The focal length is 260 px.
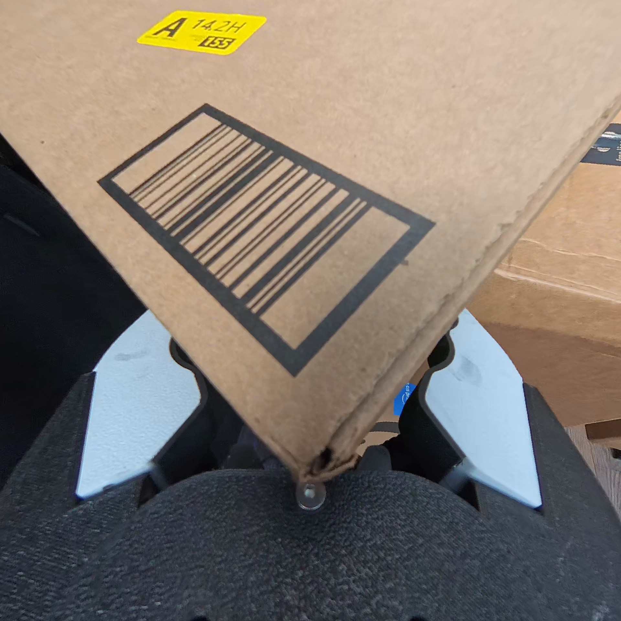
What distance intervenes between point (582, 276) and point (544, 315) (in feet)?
0.11

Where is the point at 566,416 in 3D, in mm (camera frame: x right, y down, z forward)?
(302, 125, 308)

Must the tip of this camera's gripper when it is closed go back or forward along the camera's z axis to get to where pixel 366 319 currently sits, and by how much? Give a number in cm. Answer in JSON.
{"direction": "back", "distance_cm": 9.5}

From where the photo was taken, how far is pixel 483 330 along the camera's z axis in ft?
0.33

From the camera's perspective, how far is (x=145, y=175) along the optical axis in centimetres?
6.9

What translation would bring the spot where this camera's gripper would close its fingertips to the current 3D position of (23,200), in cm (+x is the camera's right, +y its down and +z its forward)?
(-22.7, -7.8, 6.2)

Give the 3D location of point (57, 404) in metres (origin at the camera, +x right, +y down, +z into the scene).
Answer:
(-0.183, 0.068, 0.189)

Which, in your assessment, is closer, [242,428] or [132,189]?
[132,189]

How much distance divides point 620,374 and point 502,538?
0.872ft

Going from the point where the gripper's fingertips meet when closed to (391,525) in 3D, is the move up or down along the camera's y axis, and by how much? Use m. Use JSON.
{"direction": "down", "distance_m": 0.047}

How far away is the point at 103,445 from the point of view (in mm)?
60

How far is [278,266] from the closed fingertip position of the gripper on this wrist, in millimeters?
89

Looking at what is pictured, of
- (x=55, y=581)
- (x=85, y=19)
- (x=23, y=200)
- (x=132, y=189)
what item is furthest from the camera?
(x=23, y=200)

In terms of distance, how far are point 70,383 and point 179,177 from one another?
8.65 inches

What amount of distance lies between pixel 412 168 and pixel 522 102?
0.03 m

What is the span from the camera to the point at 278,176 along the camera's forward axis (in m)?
0.06

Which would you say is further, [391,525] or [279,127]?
[279,127]

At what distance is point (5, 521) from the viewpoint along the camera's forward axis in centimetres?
4.8

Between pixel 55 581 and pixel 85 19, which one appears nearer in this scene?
pixel 55 581

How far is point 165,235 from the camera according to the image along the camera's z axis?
6.1 cm

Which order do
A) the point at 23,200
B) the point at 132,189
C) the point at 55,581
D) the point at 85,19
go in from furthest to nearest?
the point at 23,200 → the point at 85,19 → the point at 132,189 → the point at 55,581

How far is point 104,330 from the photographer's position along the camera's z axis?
0.759 ft

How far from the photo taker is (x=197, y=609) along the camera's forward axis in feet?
0.12

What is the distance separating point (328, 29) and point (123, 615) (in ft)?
0.46

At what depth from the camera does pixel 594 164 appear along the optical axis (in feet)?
0.78

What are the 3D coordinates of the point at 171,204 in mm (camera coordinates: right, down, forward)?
(-34, -26, 64)

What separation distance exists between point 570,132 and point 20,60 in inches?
6.85
